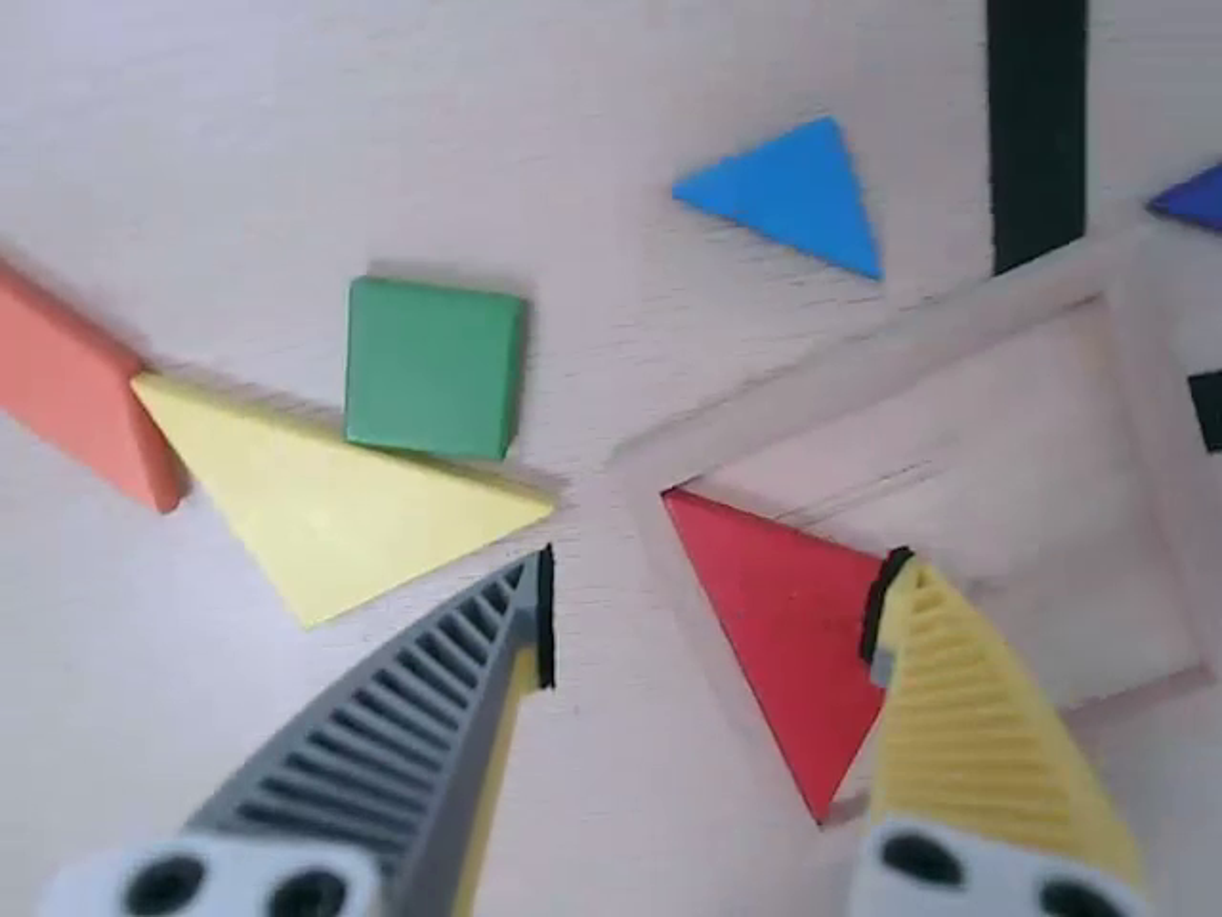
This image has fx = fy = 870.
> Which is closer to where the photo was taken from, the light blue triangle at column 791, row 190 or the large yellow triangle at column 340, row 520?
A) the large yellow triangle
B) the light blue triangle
B)
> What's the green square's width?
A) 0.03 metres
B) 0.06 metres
A)
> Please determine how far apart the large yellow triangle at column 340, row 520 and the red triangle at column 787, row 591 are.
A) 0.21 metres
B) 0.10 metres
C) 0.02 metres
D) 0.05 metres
B)
